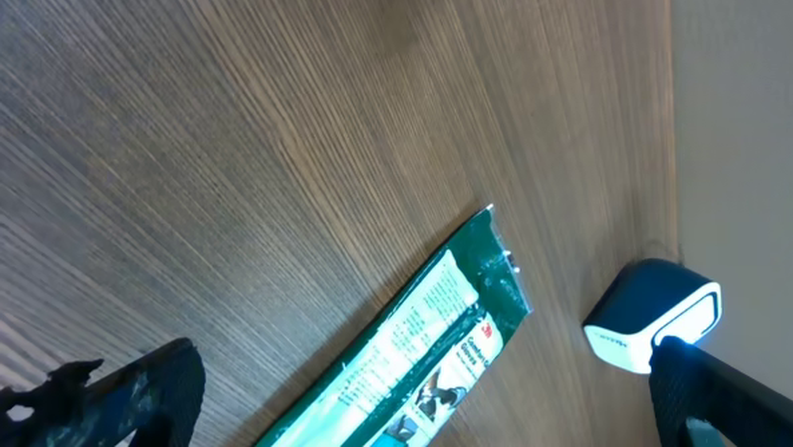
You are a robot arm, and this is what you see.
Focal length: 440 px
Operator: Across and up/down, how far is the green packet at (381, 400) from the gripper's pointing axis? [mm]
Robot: The alignment correction needed for the green packet at (381, 400) in the gripper frame is 31 millimeters left and 167 millimeters down.
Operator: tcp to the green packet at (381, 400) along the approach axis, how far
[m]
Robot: Something like 0.128 meters.
